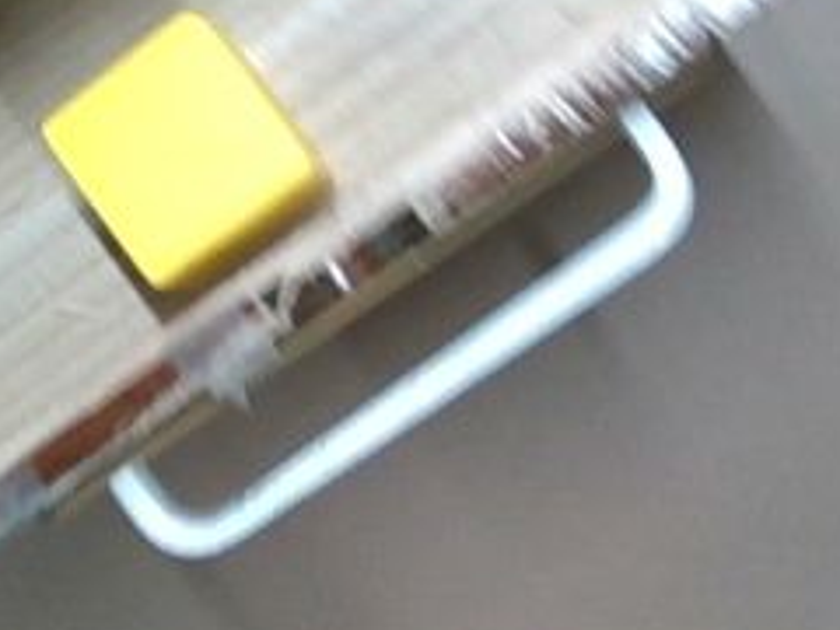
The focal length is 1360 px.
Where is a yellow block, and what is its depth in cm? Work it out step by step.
Location: (183, 152)
Edges: (116, 67), (255, 246)
Size in the image = √((255 - 116)² + (246 - 67)²) = 227 px
True size ≈ 5.4 cm
Depth = focal length × true size / size in the image = 1360 × 5.4 / 227 = 32.4 cm
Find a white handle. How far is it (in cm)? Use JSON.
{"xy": [183, 533], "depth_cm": 34.1}
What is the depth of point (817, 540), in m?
0.481
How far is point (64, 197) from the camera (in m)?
0.375
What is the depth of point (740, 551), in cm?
48.2
